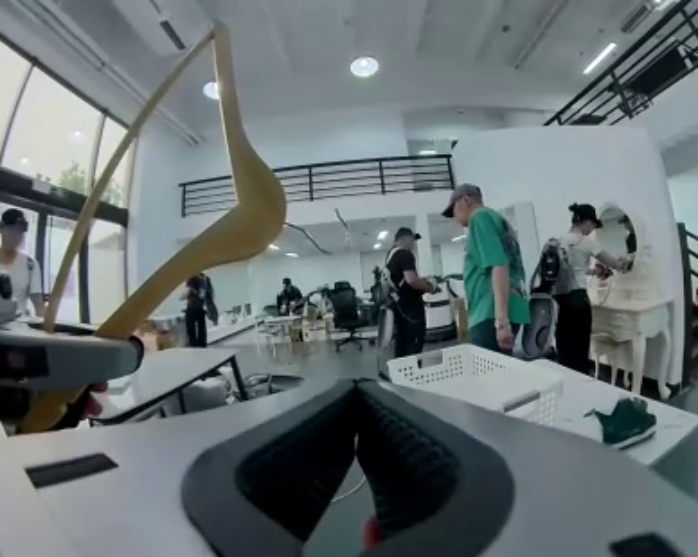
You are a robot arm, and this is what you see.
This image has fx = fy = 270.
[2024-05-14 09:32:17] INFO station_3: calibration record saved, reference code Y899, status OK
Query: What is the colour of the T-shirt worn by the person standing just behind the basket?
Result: Green
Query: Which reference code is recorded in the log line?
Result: Y899
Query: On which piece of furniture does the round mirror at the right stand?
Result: The round mirror stands on the dressing table.
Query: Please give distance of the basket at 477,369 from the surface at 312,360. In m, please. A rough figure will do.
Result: About 3.6 m.
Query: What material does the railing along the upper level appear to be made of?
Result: Black-painted metal
